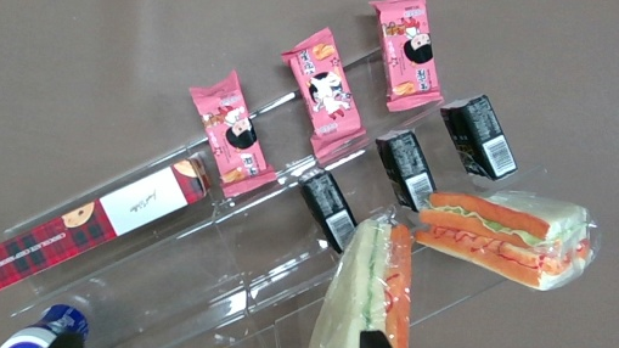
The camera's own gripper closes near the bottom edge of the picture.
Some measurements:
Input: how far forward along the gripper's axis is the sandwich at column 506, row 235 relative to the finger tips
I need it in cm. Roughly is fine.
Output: 17 cm.
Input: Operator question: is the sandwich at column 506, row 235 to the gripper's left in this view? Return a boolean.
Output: False
